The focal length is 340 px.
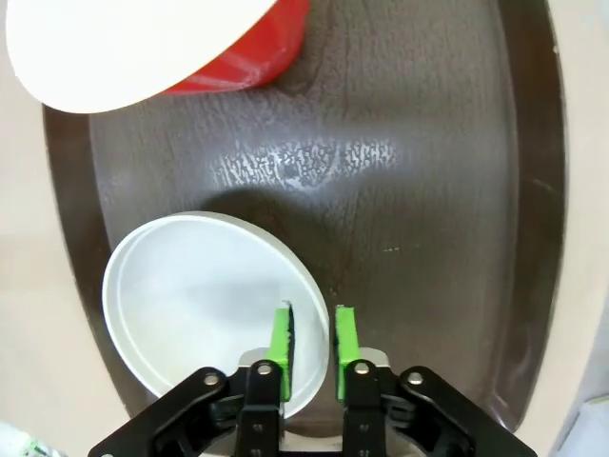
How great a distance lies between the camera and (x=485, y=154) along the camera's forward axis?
0.161 metres

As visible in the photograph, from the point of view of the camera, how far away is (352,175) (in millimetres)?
172

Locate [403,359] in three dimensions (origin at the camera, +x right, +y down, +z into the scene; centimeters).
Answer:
(6.1, 7.7, 19.9)

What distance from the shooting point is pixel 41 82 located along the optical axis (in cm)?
6.4

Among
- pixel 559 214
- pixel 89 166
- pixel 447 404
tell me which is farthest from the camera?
pixel 89 166

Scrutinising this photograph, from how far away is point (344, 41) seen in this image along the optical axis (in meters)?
0.152

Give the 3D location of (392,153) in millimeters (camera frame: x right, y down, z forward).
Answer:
(44, -41, 166)

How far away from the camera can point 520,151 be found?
15.7 cm

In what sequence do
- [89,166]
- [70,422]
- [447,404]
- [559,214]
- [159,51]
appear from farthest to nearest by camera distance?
[70,422] → [89,166] → [559,214] → [447,404] → [159,51]

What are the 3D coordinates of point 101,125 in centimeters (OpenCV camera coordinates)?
(-12.6, -6.8, 17.9)

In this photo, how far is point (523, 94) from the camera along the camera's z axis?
0.479 ft

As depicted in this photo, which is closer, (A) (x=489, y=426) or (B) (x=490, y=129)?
(A) (x=489, y=426)

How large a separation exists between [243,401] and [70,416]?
13.22 inches

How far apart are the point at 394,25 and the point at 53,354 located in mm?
371

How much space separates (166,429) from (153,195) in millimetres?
144

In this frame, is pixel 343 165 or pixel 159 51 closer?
pixel 159 51

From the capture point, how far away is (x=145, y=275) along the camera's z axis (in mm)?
155

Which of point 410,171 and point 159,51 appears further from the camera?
point 410,171

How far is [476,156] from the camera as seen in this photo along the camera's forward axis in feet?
0.531

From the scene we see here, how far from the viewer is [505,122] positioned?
0.507 feet

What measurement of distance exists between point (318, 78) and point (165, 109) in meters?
0.086

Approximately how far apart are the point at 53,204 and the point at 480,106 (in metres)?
0.281

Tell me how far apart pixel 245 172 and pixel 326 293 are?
8.0 cm
